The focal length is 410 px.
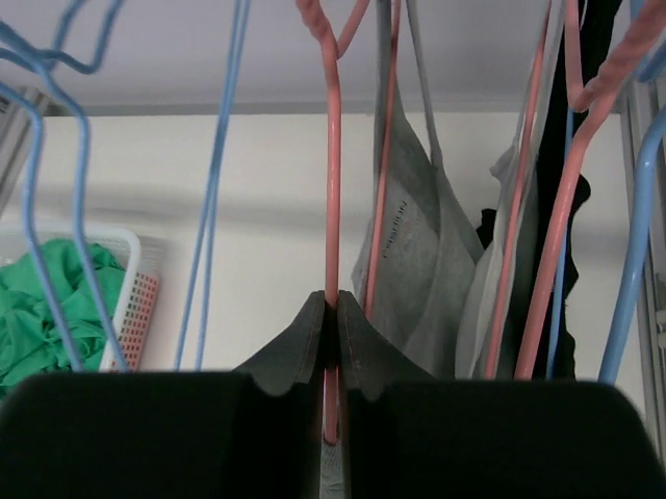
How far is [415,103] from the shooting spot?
602 mm

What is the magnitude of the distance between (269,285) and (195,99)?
0.367 metres

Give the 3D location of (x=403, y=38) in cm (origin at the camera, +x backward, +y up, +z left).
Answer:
(-50.2, 26.9, -8.6)

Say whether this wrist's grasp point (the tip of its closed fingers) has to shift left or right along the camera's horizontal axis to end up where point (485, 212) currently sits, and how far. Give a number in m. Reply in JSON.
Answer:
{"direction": "right", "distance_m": 0.191}

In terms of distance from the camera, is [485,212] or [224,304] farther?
[224,304]

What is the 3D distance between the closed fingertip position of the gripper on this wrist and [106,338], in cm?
45.5

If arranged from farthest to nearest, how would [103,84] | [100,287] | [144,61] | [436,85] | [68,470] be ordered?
[103,84], [144,61], [436,85], [100,287], [68,470]

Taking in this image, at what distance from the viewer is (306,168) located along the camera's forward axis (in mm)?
608

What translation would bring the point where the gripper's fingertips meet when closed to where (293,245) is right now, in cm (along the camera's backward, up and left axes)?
(-42.5, 3.0, 5.5)

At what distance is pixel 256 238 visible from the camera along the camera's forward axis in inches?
23.28

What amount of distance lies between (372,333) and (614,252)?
0.493 metres

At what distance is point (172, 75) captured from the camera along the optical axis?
0.643 meters

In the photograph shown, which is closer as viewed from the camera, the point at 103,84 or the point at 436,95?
the point at 436,95

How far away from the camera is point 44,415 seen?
0.104 feet

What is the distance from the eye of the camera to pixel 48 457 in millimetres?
30

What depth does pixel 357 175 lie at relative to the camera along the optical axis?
0.585 metres

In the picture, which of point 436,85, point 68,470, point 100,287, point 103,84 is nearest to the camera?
point 68,470

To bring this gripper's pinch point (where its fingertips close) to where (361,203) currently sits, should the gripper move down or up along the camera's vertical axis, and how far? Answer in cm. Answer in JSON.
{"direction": "up", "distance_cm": 9.0}

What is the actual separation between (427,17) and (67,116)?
0.685 metres

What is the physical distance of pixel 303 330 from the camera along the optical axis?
105 mm

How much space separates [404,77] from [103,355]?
526mm

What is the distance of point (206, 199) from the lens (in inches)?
24.45

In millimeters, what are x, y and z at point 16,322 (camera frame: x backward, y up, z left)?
(-477, -81, 378)

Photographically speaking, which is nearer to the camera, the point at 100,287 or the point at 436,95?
the point at 100,287

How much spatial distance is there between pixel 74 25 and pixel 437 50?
1.671 feet

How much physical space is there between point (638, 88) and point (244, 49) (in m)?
0.512

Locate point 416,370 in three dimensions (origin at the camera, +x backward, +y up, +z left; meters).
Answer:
(-0.079, -0.023, -0.016)
